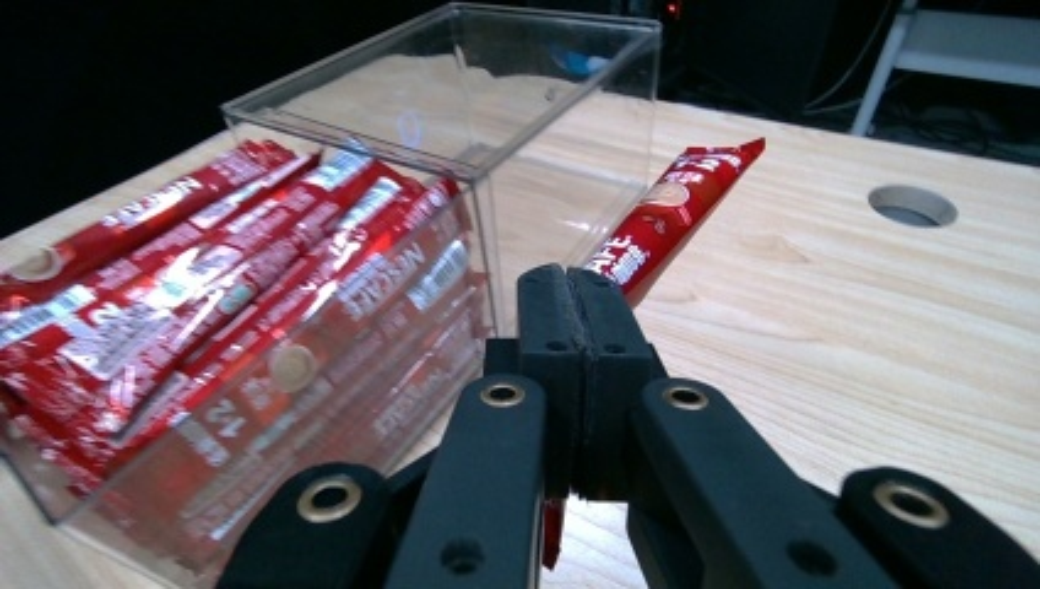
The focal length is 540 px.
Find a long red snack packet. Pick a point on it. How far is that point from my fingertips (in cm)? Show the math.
Where the fingertips would meet: at (561, 325), depth ≈ 11.2 cm
Long red snack packet: at (40, 276), depth ≈ 18.6 cm
Forward = object depth - fingertip depth = 18.6 - 11.2 = 7.4 cm
Right of the fingertips ≈ -17.7 cm
Down from the fingertips ≈ -1.3 cm
Distance = √(forward² + right² + down²) = √(7.4² + (-17.7)² + (-1.3)²) = 19.2 cm
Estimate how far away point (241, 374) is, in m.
0.150
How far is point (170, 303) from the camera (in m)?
0.162
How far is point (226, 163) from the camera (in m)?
0.237
